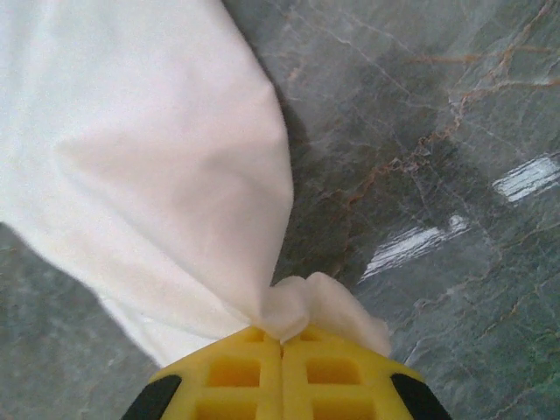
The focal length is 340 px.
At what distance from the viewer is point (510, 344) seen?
0.14 metres

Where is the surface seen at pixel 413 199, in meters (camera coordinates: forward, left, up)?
(0.128, -0.049, 0.003)

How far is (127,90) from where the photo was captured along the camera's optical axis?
14.3 centimetres

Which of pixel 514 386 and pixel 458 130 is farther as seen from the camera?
pixel 514 386

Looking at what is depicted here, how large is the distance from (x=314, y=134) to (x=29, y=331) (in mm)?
237

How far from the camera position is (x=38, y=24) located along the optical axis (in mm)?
145

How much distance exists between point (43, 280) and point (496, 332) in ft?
0.80

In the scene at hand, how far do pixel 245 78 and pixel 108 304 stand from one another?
0.487 feet

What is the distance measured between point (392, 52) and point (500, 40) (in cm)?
3.2

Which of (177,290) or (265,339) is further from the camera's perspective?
(177,290)

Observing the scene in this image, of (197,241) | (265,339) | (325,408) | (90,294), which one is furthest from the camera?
(90,294)

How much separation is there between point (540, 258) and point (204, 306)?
131 mm

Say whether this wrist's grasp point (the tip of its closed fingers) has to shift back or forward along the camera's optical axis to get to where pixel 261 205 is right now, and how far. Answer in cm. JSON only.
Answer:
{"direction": "forward", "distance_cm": 4.0}

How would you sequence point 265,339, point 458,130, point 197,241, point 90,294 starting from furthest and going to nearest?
point 90,294 > point 197,241 > point 458,130 > point 265,339

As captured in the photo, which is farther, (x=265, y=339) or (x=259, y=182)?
(x=259, y=182)

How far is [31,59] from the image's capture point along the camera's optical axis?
0.15m

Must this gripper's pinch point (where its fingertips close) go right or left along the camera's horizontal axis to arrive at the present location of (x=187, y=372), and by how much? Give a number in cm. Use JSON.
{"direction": "left", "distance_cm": 1.8}

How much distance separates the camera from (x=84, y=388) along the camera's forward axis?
234 mm

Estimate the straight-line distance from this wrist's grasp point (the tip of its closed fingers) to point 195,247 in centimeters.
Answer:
5.9

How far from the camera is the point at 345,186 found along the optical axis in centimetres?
13.4

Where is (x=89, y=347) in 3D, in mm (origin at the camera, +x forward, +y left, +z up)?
(216, 124, -90)

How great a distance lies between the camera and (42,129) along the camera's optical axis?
0.527ft

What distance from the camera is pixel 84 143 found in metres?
0.15

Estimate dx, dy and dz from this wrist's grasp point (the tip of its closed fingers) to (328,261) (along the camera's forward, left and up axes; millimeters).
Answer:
(54, -19, 12)

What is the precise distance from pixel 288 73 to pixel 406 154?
0.05m

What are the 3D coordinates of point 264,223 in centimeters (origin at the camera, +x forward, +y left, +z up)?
(13.0, 0.7, -0.6)

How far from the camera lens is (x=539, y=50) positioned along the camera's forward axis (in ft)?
0.34
